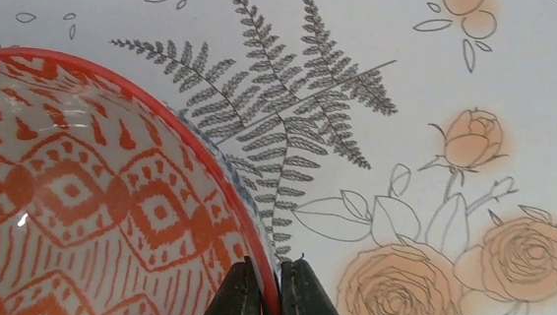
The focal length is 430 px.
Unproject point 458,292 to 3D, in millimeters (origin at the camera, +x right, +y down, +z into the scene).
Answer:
(56, 42, 139)

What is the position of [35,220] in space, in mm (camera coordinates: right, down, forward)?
(-76, 20, 132)

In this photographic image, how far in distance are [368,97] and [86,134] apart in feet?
0.286

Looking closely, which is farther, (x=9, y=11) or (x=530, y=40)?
(x=9, y=11)

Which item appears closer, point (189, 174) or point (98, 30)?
point (189, 174)

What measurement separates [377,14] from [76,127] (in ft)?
0.321

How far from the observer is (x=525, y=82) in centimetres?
12.9

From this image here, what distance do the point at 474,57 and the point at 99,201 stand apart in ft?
0.409

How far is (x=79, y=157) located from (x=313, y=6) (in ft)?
0.286

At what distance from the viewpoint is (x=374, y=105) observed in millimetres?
136

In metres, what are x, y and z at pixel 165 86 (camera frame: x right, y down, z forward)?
(-0.039, -0.025, 0.144)

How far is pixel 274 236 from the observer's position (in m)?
0.144

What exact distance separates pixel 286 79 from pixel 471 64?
2.25 inches

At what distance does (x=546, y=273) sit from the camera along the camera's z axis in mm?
135

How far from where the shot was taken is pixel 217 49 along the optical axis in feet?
0.460

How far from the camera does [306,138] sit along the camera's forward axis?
14.0 centimetres

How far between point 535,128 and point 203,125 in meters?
0.104

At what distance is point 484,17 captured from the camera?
0.423ft

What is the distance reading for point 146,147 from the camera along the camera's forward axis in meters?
0.124

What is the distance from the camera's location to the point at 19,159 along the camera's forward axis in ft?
0.407
